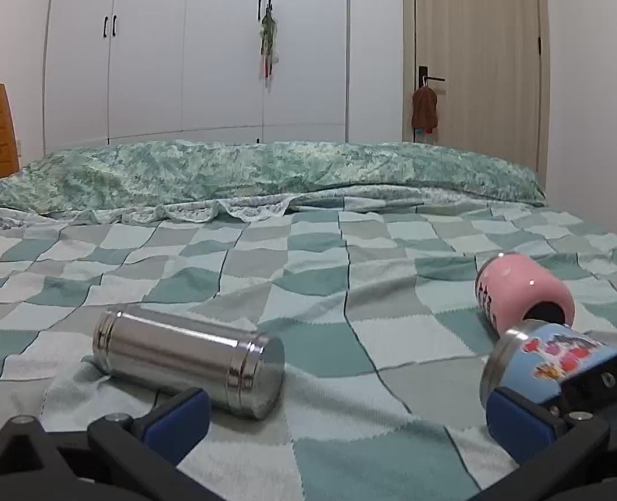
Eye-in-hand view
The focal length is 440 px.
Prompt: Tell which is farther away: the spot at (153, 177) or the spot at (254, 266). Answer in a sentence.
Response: Between the spot at (254, 266) and the spot at (153, 177), the one that lies farther from the camera is the spot at (153, 177).

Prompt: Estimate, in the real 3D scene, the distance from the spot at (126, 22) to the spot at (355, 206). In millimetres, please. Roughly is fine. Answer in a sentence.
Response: The direct distance between the spot at (126, 22) and the spot at (355, 206) works out to 1934 millimeters.

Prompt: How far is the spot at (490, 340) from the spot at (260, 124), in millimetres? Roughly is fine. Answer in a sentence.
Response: The real-world distance between the spot at (490, 340) and the spot at (260, 124) is approximately 2042 millimeters.

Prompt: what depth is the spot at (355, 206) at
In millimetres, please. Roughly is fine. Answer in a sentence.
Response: The spot at (355, 206) appears at a camera distance of 1054 millimeters.

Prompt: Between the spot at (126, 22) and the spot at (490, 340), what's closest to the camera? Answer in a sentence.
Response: From the camera's viewpoint, the closer of the spot at (126, 22) and the spot at (490, 340) is the spot at (490, 340).

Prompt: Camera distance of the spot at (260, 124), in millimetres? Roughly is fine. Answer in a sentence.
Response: The camera sees the spot at (260, 124) at a depth of 2251 millimeters.

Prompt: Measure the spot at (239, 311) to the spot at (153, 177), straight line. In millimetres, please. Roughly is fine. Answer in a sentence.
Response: The segment joining the spot at (239, 311) and the spot at (153, 177) has a length of 844 millimeters.

